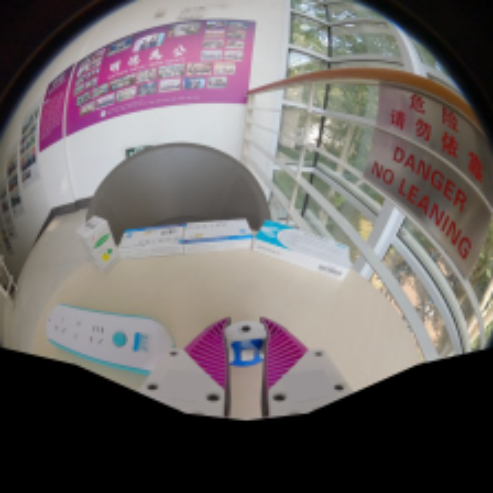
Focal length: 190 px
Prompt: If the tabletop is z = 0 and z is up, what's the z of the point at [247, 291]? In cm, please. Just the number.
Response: 0.0

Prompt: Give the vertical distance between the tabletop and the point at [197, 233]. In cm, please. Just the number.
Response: 1.7

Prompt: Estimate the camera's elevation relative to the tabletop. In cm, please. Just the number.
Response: 20.3

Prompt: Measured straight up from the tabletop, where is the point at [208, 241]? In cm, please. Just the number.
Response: 1.6

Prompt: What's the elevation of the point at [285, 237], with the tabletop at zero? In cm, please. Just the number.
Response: 2.3

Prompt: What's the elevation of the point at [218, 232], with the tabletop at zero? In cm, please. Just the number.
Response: 1.8

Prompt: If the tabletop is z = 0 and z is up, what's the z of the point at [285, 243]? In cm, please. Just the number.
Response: 2.3

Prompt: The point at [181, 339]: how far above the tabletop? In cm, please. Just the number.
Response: 0.0

